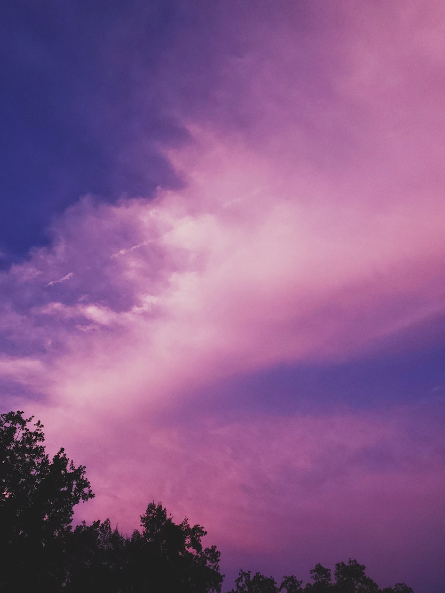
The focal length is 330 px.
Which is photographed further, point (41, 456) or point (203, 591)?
point (203, 591)

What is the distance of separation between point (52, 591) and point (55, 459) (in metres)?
12.1

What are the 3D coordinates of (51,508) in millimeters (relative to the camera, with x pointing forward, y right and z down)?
(33346, -17182, 21489)

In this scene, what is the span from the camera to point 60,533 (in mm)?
34326

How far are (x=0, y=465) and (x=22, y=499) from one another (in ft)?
13.6

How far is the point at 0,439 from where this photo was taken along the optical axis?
30894 millimetres

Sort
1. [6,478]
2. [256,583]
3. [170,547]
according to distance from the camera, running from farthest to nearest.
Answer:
[256,583] > [170,547] > [6,478]

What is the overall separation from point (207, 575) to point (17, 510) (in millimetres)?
32782

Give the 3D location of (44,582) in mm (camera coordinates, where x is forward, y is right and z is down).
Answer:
(31781, -17157, 27717)

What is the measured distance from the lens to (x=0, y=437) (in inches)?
1217

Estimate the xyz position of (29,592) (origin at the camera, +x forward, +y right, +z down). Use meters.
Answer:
(30.12, -17.64, 27.13)

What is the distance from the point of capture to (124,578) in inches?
1666

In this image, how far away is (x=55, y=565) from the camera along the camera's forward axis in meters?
33.8

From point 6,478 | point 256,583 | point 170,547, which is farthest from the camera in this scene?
point 256,583

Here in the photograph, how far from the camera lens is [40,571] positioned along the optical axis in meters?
32.3

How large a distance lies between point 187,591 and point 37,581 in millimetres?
23373

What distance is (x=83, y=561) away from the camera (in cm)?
4488

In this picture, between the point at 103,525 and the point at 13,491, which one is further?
the point at 103,525

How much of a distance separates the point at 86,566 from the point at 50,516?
17.1 meters

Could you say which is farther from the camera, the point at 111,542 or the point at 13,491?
the point at 111,542

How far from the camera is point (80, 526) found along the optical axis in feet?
140

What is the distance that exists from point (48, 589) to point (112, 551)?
21.4 metres

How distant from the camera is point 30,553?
31506 millimetres
